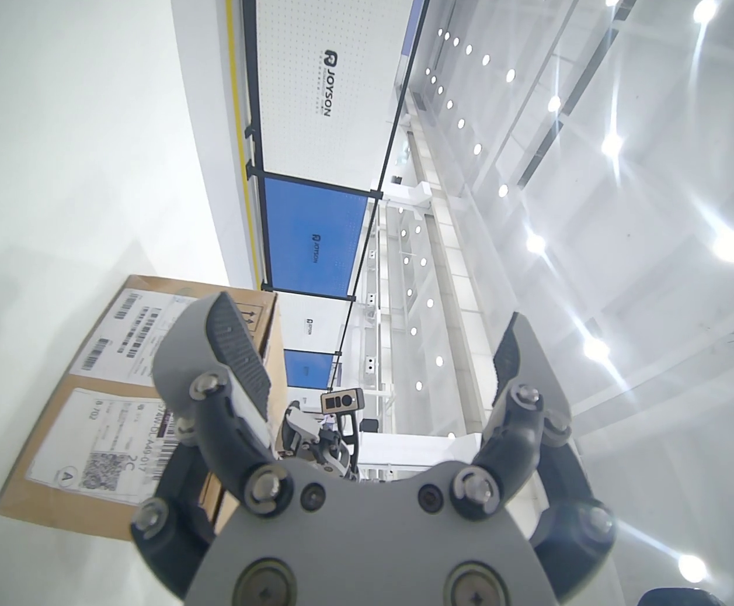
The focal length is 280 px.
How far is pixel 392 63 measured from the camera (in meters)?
1.772

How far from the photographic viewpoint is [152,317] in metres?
0.254

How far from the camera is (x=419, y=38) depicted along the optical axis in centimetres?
166.8

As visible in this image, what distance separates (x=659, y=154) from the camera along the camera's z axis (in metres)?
3.083

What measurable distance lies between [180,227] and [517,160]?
643.7cm

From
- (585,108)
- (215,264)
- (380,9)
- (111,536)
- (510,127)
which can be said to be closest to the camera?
(111,536)

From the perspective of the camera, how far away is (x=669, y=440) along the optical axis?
268.8 cm

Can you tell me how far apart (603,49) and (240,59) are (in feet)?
17.598

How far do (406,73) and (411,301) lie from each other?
5911mm

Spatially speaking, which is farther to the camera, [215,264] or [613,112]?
[613,112]

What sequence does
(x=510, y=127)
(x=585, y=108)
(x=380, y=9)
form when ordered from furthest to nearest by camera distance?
(x=510, y=127) > (x=585, y=108) > (x=380, y=9)

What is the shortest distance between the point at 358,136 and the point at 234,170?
3.257 feet

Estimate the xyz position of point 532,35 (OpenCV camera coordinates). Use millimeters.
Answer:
(3151, -5142, 4813)

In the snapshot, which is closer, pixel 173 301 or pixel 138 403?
pixel 138 403

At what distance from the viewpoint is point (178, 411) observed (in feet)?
0.257

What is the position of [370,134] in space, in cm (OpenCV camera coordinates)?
(2.5, -129.9, 210.8)

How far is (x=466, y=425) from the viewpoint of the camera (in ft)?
17.291

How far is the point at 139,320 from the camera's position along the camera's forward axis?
0.249 metres

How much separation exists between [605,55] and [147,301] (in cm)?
634.3

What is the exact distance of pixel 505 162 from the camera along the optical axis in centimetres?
557.1

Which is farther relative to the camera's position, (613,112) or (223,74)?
(613,112)

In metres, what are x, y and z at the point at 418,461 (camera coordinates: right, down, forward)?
(1.035, 3.174, 5.500)

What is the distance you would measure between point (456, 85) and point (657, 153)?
5695 millimetres
